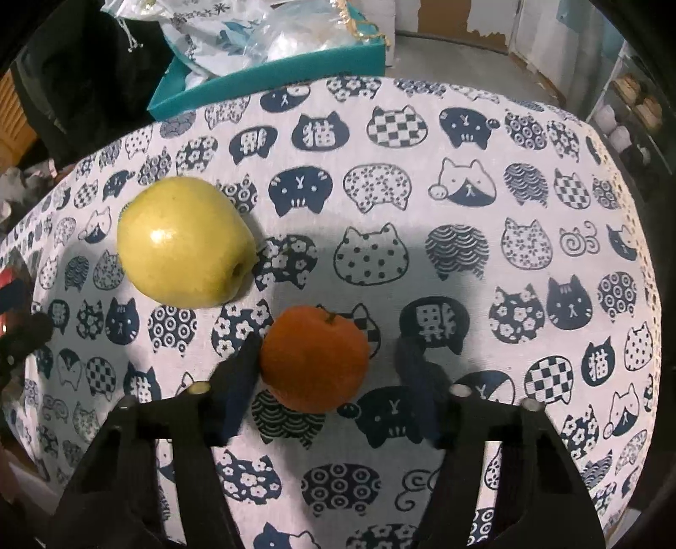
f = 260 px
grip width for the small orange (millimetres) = 43
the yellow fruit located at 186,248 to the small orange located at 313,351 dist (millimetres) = 69
